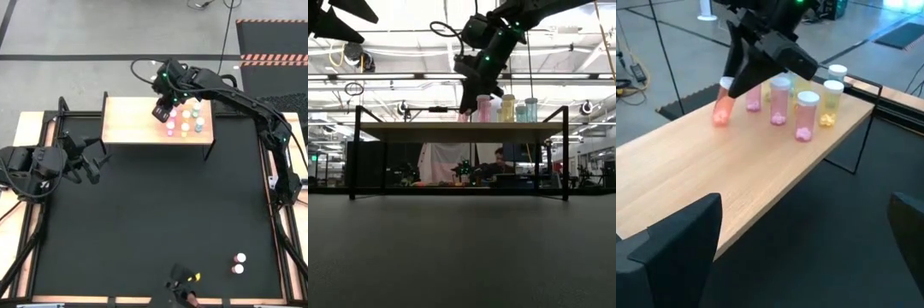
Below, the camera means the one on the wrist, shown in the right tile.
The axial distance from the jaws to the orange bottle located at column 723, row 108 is 0.29m.
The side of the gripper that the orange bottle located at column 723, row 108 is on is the left.
